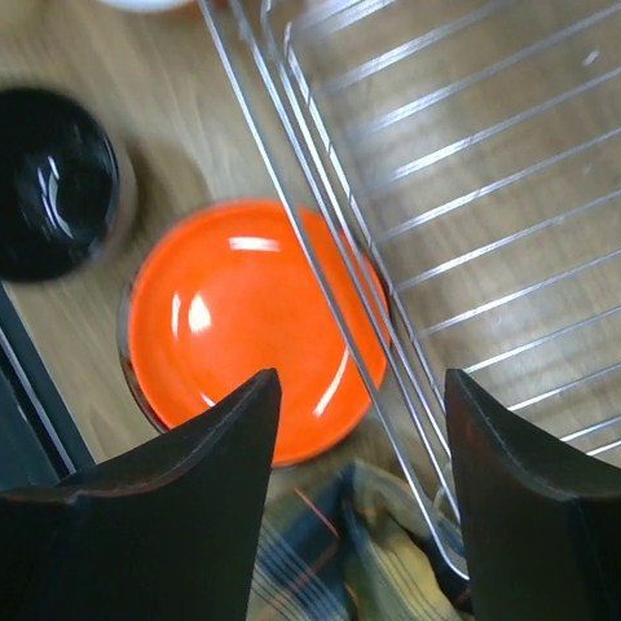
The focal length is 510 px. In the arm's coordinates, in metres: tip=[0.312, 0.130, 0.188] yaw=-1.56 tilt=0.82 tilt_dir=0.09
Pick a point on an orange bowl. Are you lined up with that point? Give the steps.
Orange bowl: at (242, 325)
Spot straight below the gripper: (392, 334)
Offset right in the image ≈ -0.090 m
Offset up in the image ≈ 0.005 m
Image right, in the arm's axes = (cos(yaw), sin(yaw)) = (cos(-1.56), sin(-1.56)) = (0.011, -1.000)
Image up, in the arm's axes = (-sin(yaw), cos(yaw)) = (1.000, 0.011)
Move = offset right · image right + offset up · image up = -0.090 · (0.011, -1.000) + 0.005 · (1.000, 0.011) = (0.004, 0.090) m
Target = tip + move = (0.312, 0.130) + (0.004, 0.090) = (0.316, 0.220) m
Length of the move = √(0.004² + 0.090²) = 0.090 m
Lined up (within 0.02 m)? 0.090 ≥ 0.02, so no
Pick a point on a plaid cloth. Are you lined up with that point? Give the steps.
Plaid cloth: at (340, 545)
Spot straight below the gripper: (392, 334)
Offset right in the image ≈ -0.027 m
Offset up in the image ≈ -0.112 m
Image right, in the arm's axes = (cos(yaw), sin(yaw)) = (cos(-1.56), sin(-1.56)) = (0.011, -1.000)
Image up, in the arm's axes = (-sin(yaw), cos(yaw)) = (1.000, 0.011)
Move = offset right · image right + offset up · image up = -0.027 · (0.011, -1.000) + (-0.112) · (1.000, 0.011) = (-0.112, 0.026) m
Target = tip + move = (0.312, 0.130) + (-0.112, 0.026) = (0.200, 0.156) m
Length of the move = √((-0.112)² + 0.026²) = 0.115 m
Lined up (within 0.02 m)? 0.115 ≥ 0.02, so no
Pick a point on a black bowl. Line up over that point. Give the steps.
Black bowl: at (35, 181)
Spot straight below the gripper: (392, 334)
Offset right in the image ≈ -0.228 m
Offset up in the image ≈ 0.097 m
Image right, in the arm's axes = (cos(yaw), sin(yaw)) = (cos(-1.56), sin(-1.56)) = (0.011, -1.000)
Image up, in the arm's axes = (-sin(yaw), cos(yaw)) = (1.000, 0.011)
Move = offset right · image right + offset up · image up = -0.228 · (0.011, -1.000) + 0.097 · (1.000, 0.011) = (0.094, 0.229) m
Target = tip + move = (0.312, 0.130) + (0.094, 0.229) = (0.406, 0.359) m
Length of the move = √(0.094² + 0.229²) = 0.248 m
Already lined up (within 0.02 m)? 0.248 ≥ 0.02, so no
